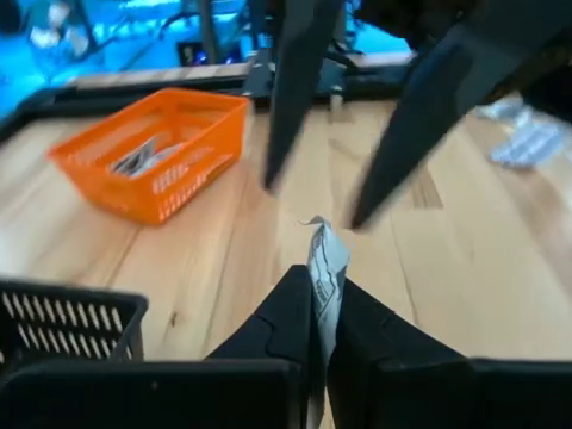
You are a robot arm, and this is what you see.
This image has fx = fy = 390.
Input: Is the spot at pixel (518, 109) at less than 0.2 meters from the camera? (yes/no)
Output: no
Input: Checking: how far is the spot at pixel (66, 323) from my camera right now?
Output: approximately 0.210 meters
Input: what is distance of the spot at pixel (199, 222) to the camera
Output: approximately 0.328 meters
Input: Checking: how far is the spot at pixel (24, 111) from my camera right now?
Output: approximately 0.531 meters
